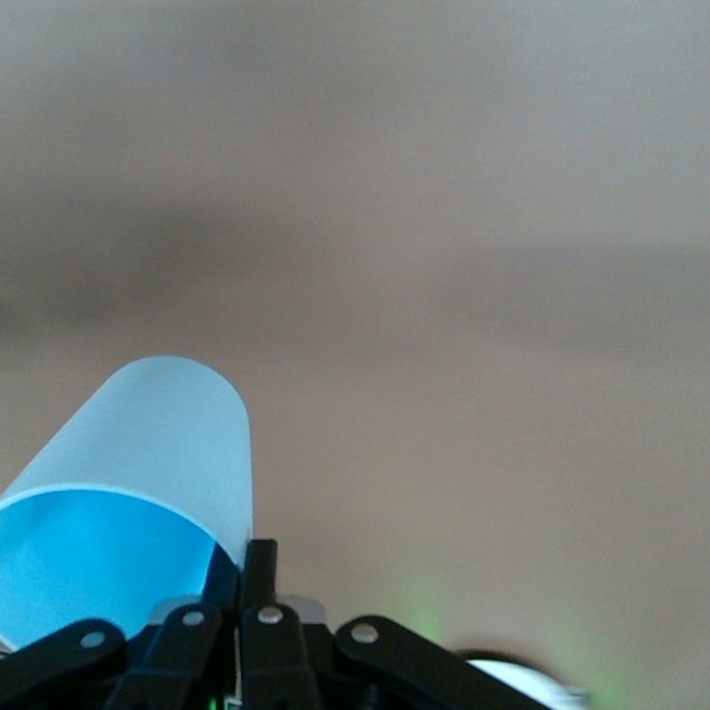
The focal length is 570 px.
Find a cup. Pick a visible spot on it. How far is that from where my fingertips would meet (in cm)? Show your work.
Where the fingertips would meet: at (247, 565), depth: about 16.4 cm
Cup: at (111, 524), depth: about 19.7 cm
Ahead = object depth - fingertip depth = 19.7 - 16.4 = 3.3 cm
Right of the fingertips: about -4.9 cm
Down from the fingertips: about -0.2 cm
Distance = sqrt(ahead^2 + right^2 + down^2) = sqrt(3.3^2 + (-4.9)^2 + (-0.2)^2) = 5.9 cm
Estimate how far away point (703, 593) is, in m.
0.46
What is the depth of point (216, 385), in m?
0.20
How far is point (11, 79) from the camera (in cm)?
34.5
